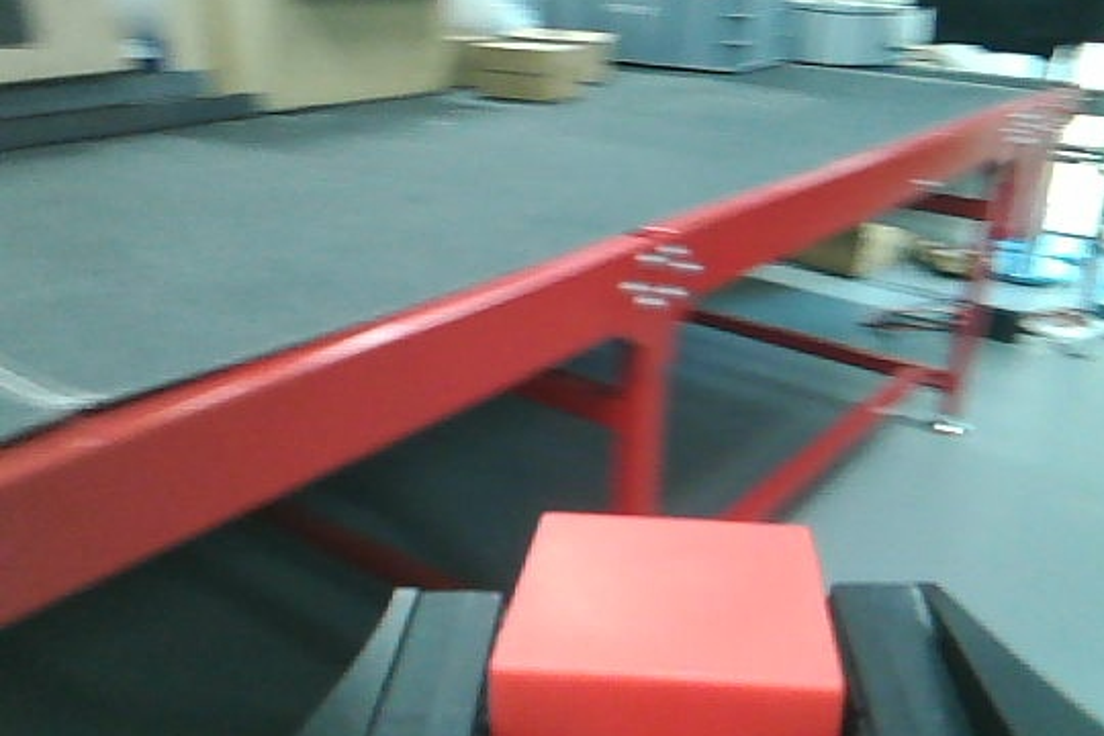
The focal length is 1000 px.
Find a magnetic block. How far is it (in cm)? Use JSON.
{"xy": [669, 687], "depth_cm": 9.8}
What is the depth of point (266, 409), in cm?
75.4
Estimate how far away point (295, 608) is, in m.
1.79
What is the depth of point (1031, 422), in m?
2.50
